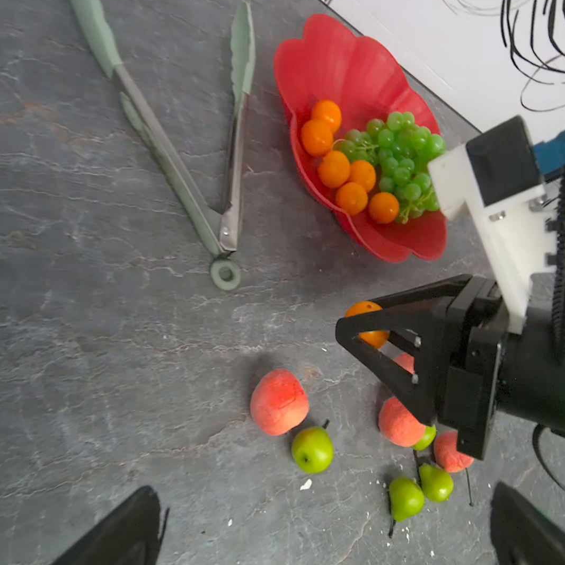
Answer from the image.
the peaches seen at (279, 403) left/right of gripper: left
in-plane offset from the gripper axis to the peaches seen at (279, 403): left 3.1 cm / down 8.4 cm
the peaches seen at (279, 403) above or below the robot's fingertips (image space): above
